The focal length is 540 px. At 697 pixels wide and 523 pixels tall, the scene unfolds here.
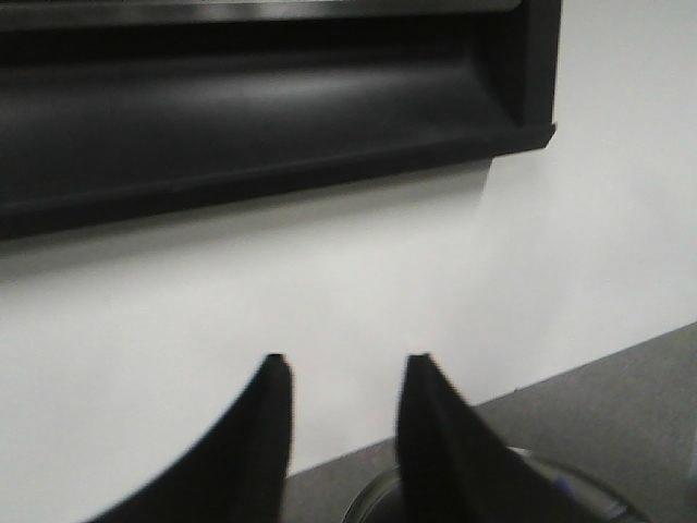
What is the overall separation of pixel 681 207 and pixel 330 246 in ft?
1.552

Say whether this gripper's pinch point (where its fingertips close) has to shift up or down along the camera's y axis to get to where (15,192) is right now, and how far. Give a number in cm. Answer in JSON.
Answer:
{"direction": "up", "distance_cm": 6.1}

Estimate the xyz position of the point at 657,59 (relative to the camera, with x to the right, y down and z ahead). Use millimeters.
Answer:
(336, -197, 591)

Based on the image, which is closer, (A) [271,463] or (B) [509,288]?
(A) [271,463]

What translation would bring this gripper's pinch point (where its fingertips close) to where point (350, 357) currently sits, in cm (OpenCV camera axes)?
(0.1, 8.2, 40.5)

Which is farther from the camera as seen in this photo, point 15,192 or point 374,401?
point 15,192

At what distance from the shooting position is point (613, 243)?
639 mm

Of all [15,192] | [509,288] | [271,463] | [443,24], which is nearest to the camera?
[271,463]

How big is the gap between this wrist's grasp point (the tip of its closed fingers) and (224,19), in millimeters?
286

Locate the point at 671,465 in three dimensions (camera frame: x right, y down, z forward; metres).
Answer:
(0.310, 0.217, 0.520)

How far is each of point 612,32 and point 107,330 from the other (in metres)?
0.553

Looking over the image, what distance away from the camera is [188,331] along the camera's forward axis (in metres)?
0.445

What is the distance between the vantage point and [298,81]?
1.307ft

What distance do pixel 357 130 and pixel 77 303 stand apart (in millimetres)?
245

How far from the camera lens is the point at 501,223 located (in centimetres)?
56.0

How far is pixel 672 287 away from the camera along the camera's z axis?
27.97 inches

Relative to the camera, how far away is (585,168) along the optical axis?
58.9 centimetres

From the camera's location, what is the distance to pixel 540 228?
0.584m

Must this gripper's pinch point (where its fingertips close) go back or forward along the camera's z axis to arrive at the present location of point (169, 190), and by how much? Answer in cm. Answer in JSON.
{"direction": "forward", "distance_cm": 22.4}

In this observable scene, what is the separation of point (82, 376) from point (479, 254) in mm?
380

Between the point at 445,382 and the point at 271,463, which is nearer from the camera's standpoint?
the point at 271,463

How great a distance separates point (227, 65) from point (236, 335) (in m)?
0.222

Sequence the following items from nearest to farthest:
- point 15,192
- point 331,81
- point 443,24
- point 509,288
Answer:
point 15,192 → point 331,81 → point 443,24 → point 509,288

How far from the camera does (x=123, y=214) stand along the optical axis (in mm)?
338

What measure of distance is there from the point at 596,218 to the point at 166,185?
1.588ft

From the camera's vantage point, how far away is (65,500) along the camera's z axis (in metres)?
0.439

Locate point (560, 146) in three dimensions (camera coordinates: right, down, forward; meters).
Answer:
(0.221, -0.098, 0.566)
